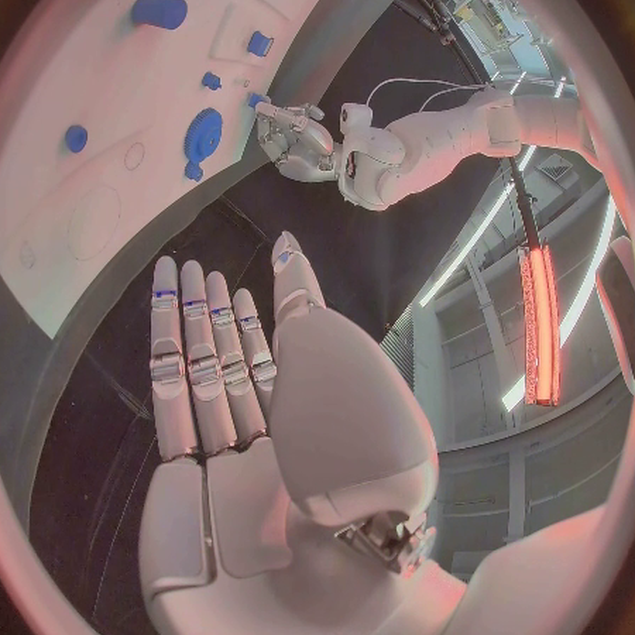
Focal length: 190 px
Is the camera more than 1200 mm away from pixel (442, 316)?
Yep.
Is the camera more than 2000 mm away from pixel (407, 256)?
Nope.
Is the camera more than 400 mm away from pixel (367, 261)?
Yep.
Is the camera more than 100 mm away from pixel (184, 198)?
Yep.
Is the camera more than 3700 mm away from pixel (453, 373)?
Nope.
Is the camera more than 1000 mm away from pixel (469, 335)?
Yep.
